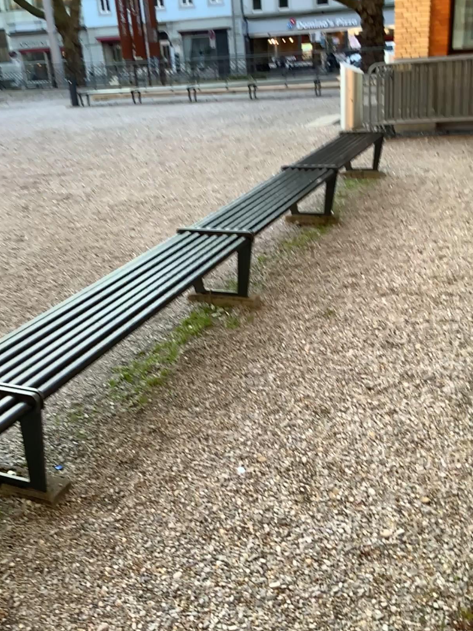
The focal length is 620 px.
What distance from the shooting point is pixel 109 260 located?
16.1 feet

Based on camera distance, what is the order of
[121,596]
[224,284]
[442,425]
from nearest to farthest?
[121,596], [442,425], [224,284]

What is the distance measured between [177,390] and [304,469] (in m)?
0.90

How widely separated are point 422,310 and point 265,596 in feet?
7.40

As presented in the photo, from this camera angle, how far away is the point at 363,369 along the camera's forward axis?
3128 mm

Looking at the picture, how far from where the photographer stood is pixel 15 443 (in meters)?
2.75

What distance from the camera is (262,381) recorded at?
312 centimetres

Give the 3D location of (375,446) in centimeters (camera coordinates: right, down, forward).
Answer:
(57, 54, 255)

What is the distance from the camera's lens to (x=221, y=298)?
165 inches

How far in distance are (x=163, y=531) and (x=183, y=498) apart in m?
0.18

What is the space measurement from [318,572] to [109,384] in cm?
160

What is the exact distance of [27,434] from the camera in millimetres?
2334

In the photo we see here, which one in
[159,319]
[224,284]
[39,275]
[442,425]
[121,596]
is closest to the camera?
[121,596]

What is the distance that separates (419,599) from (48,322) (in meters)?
1.84

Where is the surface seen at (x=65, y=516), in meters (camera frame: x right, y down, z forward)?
(-0.64, 0.75, 2.34)

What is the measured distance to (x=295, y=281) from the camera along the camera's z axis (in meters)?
4.35

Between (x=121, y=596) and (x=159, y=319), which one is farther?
(x=159, y=319)

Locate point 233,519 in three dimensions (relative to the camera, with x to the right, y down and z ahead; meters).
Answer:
(-0.01, 0.73, 2.23)

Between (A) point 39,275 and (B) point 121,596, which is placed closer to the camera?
(B) point 121,596

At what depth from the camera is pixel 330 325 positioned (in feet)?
11.9

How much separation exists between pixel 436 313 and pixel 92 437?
209 cm

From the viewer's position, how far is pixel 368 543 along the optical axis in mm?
2069
